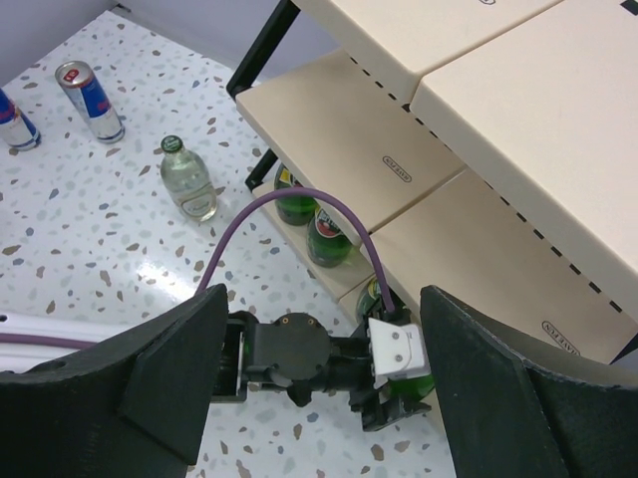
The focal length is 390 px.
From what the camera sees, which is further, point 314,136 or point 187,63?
point 187,63

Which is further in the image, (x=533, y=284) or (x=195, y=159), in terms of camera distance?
(x=195, y=159)

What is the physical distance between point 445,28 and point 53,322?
35.5 centimetres

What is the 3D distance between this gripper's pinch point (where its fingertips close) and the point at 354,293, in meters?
0.437

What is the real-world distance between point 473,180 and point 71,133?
692 millimetres

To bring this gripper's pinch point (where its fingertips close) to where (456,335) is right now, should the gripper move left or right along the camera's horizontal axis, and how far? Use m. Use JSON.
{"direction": "right", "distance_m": 0.036}

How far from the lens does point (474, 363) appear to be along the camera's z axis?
9.3cm

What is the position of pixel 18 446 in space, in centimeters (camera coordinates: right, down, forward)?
(-4.3, 2.8, 5.3)

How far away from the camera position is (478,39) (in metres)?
0.222

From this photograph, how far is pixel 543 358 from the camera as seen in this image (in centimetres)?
7.6

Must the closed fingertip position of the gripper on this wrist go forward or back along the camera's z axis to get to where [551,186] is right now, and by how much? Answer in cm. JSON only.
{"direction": "forward", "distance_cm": 2.8}

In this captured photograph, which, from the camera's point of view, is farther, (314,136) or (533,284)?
(314,136)

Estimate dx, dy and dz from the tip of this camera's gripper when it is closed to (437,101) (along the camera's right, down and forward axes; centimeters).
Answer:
(5.8, -9.2, 5.1)

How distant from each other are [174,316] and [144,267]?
0.551 meters

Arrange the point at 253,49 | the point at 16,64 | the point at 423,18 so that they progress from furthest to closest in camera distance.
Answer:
1. the point at 16,64
2. the point at 253,49
3. the point at 423,18

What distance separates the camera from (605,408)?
4.9 centimetres

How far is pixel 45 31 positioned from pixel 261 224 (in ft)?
2.018

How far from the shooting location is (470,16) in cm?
23.0

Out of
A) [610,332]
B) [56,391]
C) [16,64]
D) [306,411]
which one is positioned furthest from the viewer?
[16,64]

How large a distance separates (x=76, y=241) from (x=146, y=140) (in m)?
0.216

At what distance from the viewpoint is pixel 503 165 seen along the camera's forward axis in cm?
18.8

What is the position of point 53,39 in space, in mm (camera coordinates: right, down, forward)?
(-558, -420, 791)

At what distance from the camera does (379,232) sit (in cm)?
39.2

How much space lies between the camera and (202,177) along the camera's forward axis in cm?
55.5

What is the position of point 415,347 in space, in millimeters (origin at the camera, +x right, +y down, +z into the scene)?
(76, 88, 337)

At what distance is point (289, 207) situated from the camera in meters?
0.579

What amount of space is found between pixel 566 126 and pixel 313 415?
0.465m
